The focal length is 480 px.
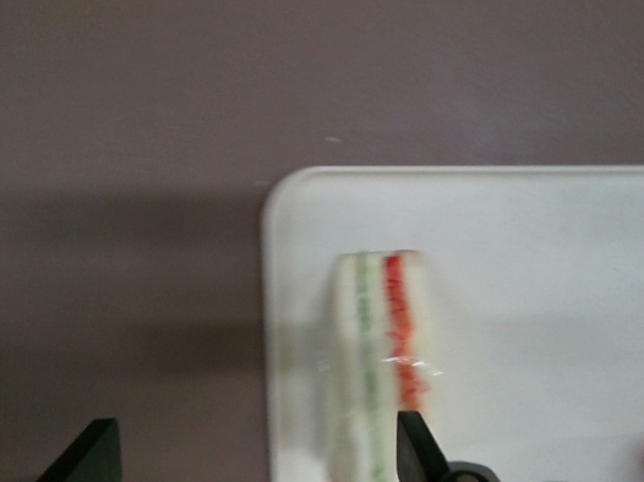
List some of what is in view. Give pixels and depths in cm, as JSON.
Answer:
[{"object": "cream tray", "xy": [569, 272], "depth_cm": 30.3}, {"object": "sandwich", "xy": [381, 359], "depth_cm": 23.6}]

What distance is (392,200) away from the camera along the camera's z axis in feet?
0.958

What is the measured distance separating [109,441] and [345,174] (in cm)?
19.7

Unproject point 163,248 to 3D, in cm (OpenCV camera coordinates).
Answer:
(-9.7, 0.5, 29.1)

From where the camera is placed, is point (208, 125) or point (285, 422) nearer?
point (208, 125)

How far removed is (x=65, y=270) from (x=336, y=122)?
187mm

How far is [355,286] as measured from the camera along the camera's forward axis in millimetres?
255

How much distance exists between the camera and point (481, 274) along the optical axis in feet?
0.986

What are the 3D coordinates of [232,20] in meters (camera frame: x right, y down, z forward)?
(-0.052, -0.127, 0.276)

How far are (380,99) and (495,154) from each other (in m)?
0.079

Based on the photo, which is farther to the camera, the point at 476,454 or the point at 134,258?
the point at 476,454

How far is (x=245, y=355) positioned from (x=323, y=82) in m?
0.175

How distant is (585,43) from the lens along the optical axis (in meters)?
0.287

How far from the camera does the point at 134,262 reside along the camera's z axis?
0.954 feet

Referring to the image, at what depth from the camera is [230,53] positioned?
0.913 ft

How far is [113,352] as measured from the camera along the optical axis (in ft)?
0.974

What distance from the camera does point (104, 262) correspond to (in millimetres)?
290
